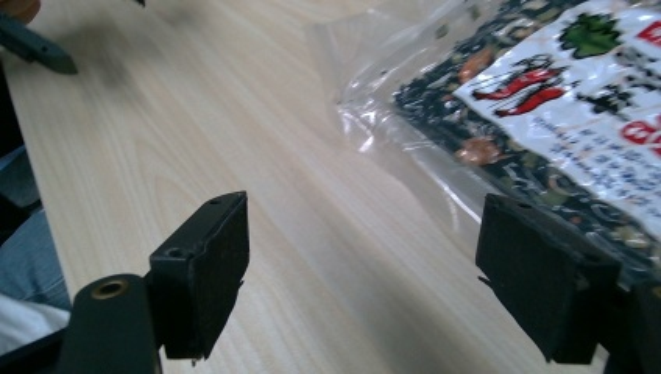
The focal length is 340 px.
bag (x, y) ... 546,117
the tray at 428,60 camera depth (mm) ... Not found
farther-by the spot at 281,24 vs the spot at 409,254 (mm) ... 105
